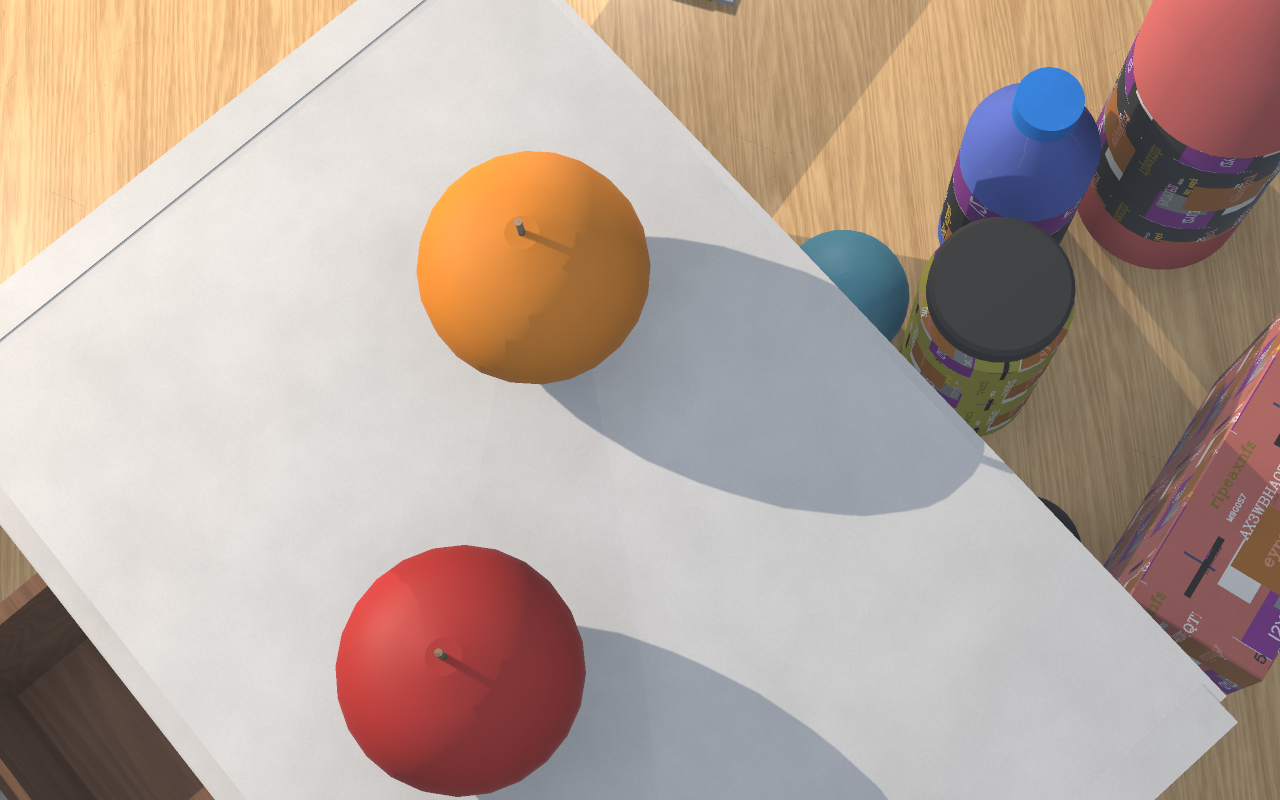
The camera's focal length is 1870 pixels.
The distance from the camera to point <85, 697> comes out to 92.8 centimeters.
In camera coordinates, the bottle seen at <1025, 156> has a depth of 83.9 centimeters.
Comparing how far point <43, 185> and the jar seen at <990, 318> are from the camera, the nearer is the jar seen at <990, 318>.
